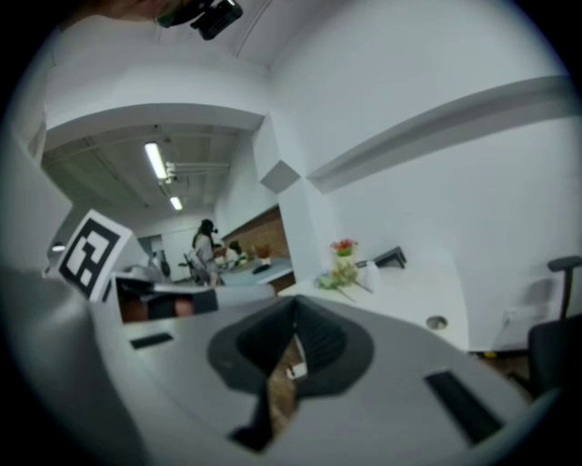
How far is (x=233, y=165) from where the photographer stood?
2689 millimetres

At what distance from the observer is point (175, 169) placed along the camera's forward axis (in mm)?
2272

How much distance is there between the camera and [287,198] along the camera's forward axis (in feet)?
3.983

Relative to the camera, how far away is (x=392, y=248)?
28.95 inches

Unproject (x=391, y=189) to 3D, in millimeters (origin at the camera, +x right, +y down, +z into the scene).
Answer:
(585, -231, 700)

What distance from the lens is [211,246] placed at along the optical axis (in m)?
1.636

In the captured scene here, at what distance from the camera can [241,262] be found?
1891 millimetres

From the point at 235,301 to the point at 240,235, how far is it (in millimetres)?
3424

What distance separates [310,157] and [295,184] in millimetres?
252

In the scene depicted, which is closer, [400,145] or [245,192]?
[400,145]

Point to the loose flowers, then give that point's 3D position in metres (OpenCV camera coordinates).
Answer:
(337,281), at (0.223, 0.270, 0.646)

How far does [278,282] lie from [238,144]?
2.663 metres

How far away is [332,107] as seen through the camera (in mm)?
719

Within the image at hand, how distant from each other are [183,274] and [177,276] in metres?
0.234

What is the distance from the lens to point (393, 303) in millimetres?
384

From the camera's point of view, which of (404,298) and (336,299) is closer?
(404,298)

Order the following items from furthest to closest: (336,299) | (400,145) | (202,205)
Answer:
(202,205) > (400,145) > (336,299)

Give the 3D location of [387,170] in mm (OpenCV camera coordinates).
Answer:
(570, -349, 695)
